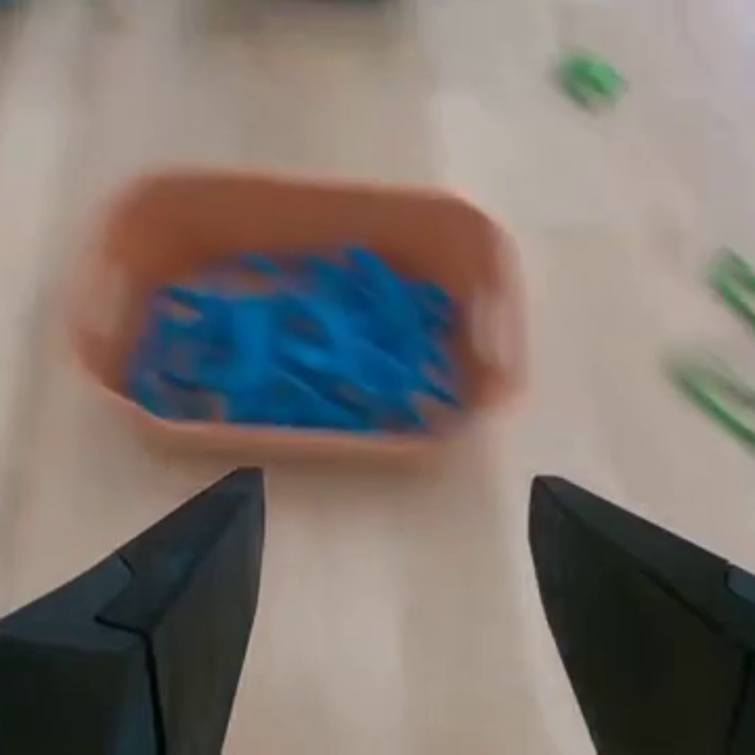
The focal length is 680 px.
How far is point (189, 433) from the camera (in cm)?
23.4
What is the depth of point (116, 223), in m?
0.258
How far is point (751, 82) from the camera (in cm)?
42.2
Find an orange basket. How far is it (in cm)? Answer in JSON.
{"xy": [196, 217], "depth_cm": 27.8}
